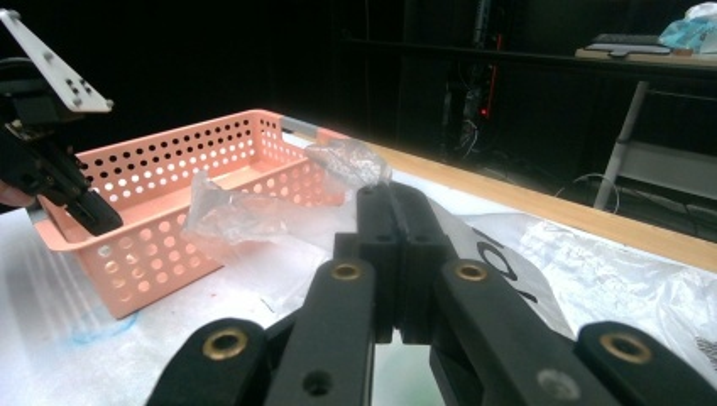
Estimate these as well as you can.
Prompt: Relative to the camera, is point (x=403, y=102) farther off than point (x=17, y=126)? True or false?
Response: True.

Prompt: distance camera point (x=235, y=73)
Answer in a sentence.
Response: It's roughly 1.33 m from the lens.

Prompt: Give the depth of point (x=467, y=60) relative to the camera. Tell me briefly.
Response: 1.09 m, roughly.

Prompt: Depth order question: does point (x=663, y=212) come after point (x=252, y=308) going away from the camera? True or false?
Response: True.

Prompt: Let me know the depth of point (x=611, y=176). Tell me briefly.
Response: 1.43 m from the camera.

